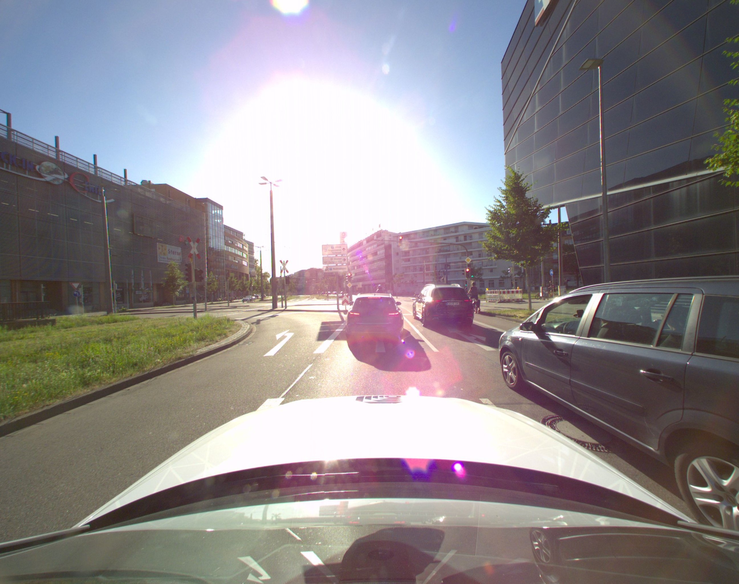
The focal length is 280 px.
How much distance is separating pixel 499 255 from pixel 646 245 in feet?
19.6

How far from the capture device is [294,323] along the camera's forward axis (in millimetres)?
13963

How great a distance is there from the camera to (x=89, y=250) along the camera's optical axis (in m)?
44.1

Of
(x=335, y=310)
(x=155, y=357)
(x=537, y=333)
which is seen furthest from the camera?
(x=335, y=310)

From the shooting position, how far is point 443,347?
745 cm

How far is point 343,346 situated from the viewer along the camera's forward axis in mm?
7519

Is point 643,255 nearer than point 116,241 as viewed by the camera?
Yes

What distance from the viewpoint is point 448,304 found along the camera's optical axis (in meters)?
10.9

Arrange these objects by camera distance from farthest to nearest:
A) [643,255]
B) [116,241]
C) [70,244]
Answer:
[116,241] > [70,244] > [643,255]

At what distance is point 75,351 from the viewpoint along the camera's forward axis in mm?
7640

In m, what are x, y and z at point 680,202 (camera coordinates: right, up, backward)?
(11.99, 3.38, -10.84)

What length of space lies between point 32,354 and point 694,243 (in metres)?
21.7

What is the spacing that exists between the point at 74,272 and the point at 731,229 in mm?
65532

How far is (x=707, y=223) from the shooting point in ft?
32.6

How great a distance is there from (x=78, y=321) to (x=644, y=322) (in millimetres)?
26199

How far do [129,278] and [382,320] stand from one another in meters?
62.6

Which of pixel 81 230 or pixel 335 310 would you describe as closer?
pixel 335 310

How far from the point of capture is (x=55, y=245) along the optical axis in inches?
1557

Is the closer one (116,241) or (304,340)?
(304,340)

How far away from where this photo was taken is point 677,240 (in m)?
11.0

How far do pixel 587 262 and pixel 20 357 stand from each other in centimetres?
2299

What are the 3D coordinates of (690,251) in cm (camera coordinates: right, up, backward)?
(1193, 143, -1044)

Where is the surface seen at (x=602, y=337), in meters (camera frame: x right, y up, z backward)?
(2.13, -0.43, -2.59)
